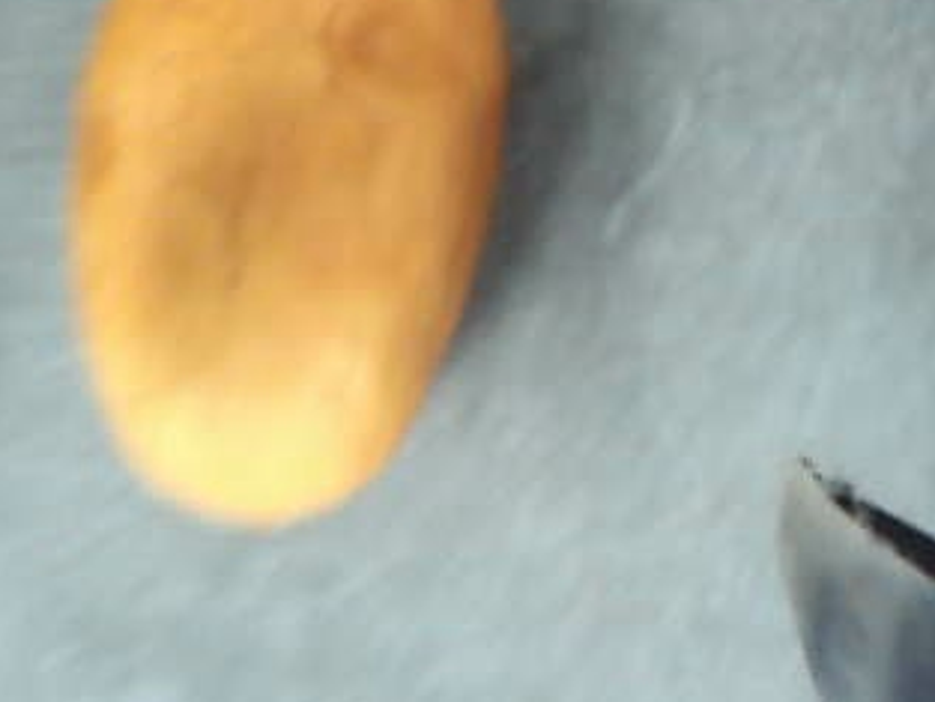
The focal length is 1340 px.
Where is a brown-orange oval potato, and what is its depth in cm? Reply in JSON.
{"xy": [291, 109], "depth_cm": 16.4}
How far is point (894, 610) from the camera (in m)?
0.113
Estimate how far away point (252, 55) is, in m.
0.166
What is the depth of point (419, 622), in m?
0.216
